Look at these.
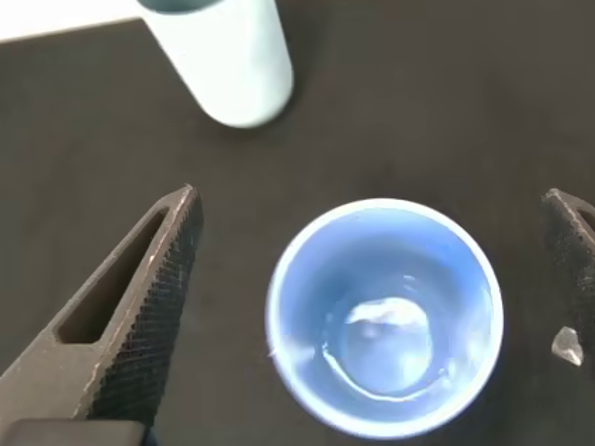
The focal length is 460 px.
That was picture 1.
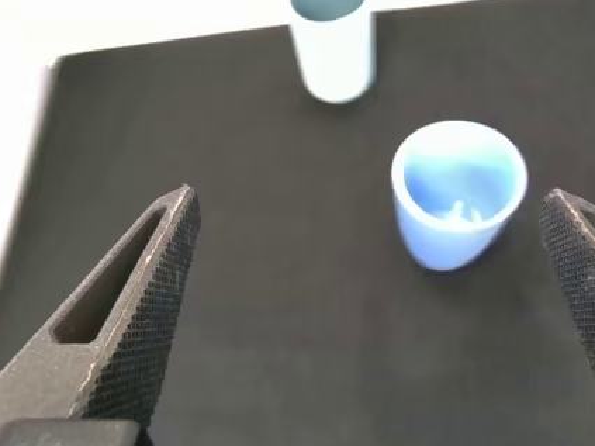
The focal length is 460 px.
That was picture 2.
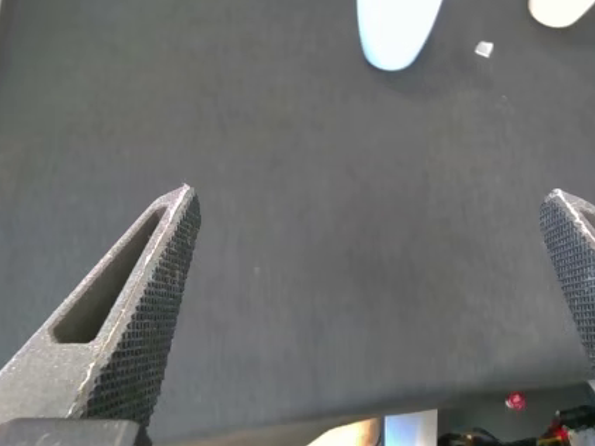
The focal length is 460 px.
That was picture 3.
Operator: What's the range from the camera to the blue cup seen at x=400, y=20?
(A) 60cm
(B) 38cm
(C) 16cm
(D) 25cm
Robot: B
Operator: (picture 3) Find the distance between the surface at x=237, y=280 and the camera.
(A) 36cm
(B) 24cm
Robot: A
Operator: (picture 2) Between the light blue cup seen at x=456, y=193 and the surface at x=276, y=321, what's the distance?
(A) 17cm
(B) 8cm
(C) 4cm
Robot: A
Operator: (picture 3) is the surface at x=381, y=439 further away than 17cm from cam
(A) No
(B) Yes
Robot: B
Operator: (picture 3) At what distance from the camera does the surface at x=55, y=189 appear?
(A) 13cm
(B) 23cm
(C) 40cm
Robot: C
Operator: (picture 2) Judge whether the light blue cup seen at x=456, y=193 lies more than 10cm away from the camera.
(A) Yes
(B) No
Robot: A
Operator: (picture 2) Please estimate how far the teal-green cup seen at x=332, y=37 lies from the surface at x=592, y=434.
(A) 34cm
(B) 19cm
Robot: A
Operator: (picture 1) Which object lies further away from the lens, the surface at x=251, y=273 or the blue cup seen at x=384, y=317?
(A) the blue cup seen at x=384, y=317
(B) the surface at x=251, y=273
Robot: B
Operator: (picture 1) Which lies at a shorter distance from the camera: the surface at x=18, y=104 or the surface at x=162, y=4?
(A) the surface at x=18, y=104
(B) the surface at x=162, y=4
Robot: B
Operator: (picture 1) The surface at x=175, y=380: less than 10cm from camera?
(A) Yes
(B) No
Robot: B
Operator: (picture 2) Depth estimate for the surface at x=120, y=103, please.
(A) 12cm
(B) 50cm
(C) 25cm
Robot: B
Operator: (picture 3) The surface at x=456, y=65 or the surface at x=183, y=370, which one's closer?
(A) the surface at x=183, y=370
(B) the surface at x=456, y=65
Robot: A
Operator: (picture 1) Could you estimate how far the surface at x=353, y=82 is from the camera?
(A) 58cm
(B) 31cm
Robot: B
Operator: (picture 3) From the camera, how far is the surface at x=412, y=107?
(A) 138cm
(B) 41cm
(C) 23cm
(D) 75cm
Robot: B
